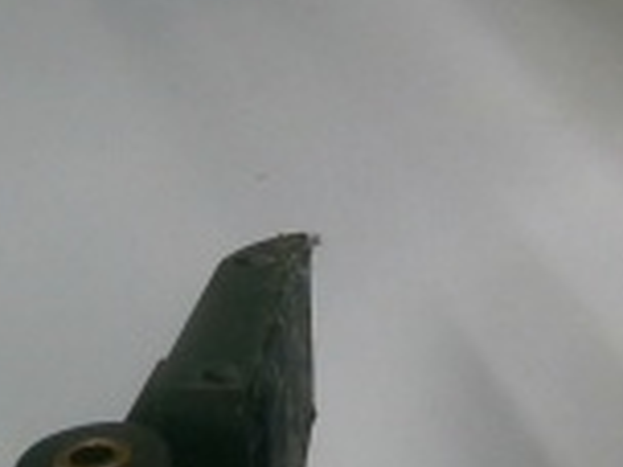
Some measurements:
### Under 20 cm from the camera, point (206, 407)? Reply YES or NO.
YES

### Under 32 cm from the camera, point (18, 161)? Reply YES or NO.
YES

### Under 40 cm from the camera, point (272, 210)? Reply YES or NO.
YES

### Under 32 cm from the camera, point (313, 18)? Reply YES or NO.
YES

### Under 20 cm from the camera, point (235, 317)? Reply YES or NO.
YES

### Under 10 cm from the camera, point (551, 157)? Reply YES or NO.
NO

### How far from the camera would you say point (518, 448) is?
14.7 cm

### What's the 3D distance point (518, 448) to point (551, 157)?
6.0 cm

